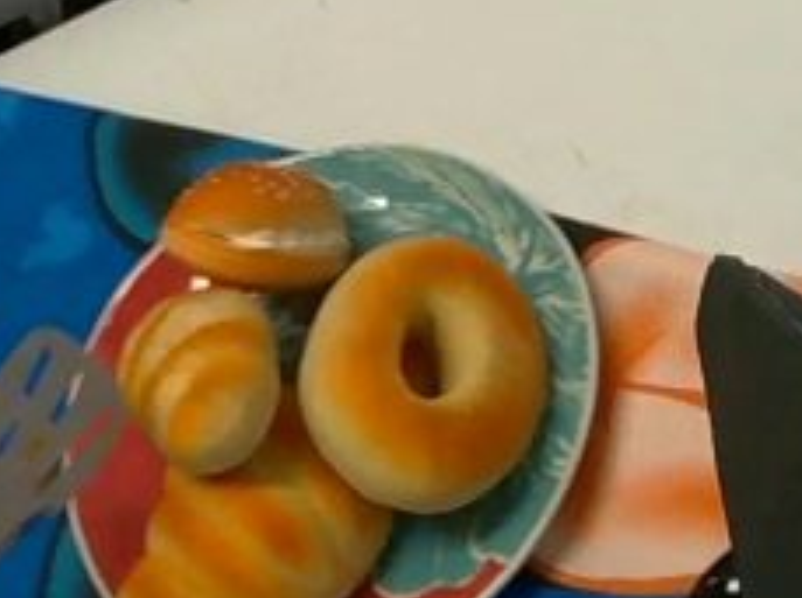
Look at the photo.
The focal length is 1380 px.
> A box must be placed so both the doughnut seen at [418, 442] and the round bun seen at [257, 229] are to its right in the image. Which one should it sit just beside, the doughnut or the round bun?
the round bun
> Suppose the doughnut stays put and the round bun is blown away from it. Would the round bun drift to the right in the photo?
no
